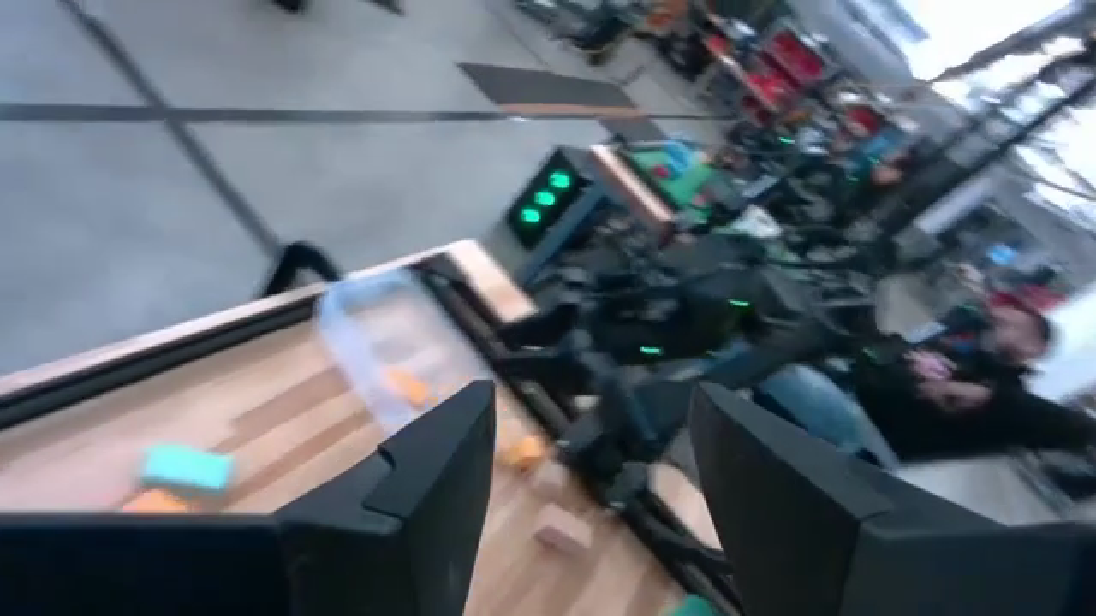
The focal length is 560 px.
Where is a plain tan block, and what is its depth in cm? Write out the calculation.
Pixel: (565, 533)
Edges: (539, 518), (589, 543)
Apparent size = √((589 − 539)² + (543 − 518)²) = 56 px
Real size ≈ 6.7 cm
Depth = focal length × real size / apparent size = 560 × 6.7 / 56 = 67.0 cm
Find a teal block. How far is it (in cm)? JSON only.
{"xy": [180, 467], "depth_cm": 45.5}
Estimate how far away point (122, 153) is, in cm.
170.2
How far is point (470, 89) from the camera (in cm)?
364.0
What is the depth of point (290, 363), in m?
0.59
